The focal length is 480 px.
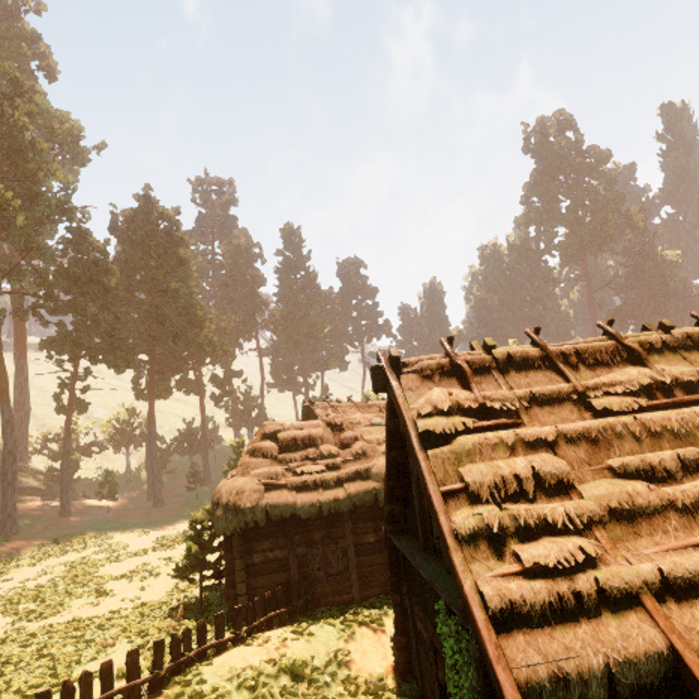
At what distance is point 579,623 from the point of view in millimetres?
5585

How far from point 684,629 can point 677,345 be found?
21.6 feet

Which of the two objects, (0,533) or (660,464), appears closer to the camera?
(660,464)

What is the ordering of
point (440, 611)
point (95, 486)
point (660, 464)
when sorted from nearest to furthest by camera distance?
point (660, 464)
point (440, 611)
point (95, 486)

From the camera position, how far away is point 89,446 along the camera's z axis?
54.3 metres

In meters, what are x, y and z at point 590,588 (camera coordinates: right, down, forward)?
(2.98, 2.97, 5.77)

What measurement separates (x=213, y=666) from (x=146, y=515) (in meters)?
33.8

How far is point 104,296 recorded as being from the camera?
43.3 metres

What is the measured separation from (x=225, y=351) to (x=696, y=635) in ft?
169

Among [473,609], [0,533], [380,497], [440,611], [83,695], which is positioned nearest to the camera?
[473,609]

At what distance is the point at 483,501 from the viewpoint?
7.06 meters

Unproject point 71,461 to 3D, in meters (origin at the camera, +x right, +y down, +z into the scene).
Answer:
(-26.70, 10.86, 45.72)

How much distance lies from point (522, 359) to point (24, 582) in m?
25.2

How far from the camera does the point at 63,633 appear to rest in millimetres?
14969

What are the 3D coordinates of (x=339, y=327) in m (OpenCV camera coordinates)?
(-1.52, -3.14, 74.85)

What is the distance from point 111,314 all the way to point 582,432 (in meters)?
42.4

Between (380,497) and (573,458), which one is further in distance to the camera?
(380,497)

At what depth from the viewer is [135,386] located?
156 feet

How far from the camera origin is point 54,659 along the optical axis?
12.9 m

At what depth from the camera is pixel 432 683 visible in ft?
31.7

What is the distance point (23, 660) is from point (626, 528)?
1592 cm

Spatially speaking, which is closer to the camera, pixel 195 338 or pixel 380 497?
pixel 380 497

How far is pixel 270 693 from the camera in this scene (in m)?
10.7
